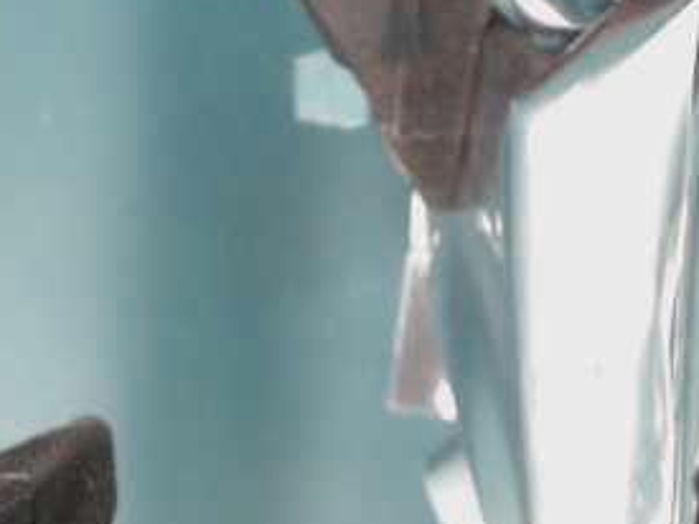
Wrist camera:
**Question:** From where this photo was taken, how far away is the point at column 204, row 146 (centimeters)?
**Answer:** About 27.8 centimeters.

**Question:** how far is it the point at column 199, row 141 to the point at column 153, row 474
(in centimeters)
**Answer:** That's roughly 6.3 centimeters.

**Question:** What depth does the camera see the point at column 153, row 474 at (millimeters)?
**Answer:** Approximately 298 millimeters.

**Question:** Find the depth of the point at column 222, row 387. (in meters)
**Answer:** That's 0.292 meters.

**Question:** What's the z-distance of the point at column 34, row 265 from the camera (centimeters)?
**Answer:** The camera is 28.5 centimeters from the point at column 34, row 265.

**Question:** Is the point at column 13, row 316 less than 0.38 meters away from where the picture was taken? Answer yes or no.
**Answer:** yes

